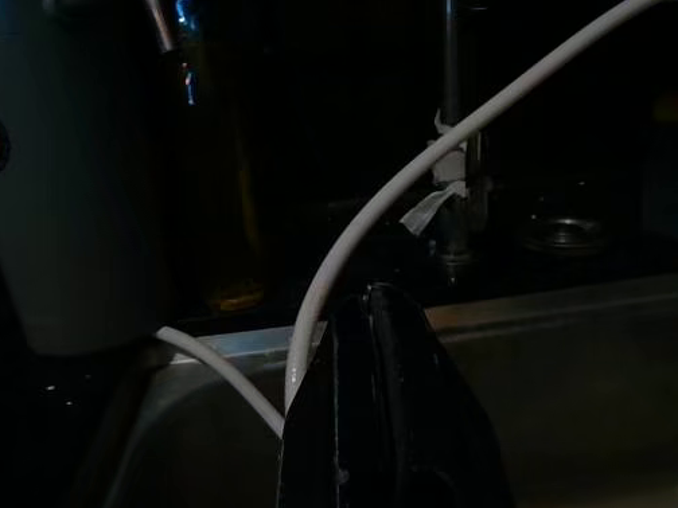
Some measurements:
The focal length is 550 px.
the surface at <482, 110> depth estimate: 332 millimeters
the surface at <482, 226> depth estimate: 418 millimeters
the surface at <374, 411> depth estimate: 73 millimeters
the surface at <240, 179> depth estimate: 416 millimeters
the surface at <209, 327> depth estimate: 435 millimeters
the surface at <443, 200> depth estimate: 433 millimeters
